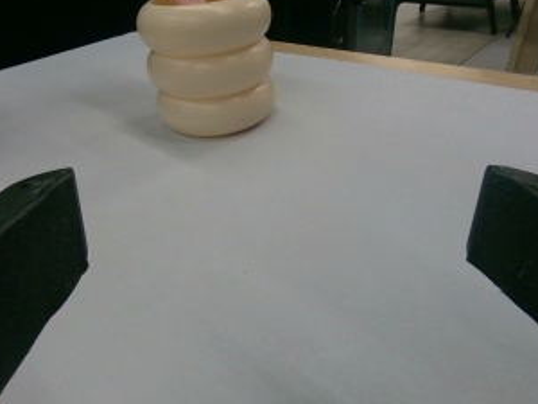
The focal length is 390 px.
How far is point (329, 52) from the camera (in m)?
0.524
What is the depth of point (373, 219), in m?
0.216
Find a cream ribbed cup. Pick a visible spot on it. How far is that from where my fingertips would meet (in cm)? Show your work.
Where the fingertips would meet: at (279, 211), depth: about 11.2 cm
Cream ribbed cup: at (210, 58), depth: about 28.1 cm
Ahead = object depth - fingertip depth = 28.1 - 11.2 = 16.9 cm
Right of the fingertips: about -3.6 cm
Down from the fingertips: about -10.0 cm
Distance = sqrt(ahead^2 + right^2 + down^2) = sqrt(16.9^2 + (-3.6)^2 + (-10.0)^2) = 20.0 cm
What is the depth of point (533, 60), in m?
1.272
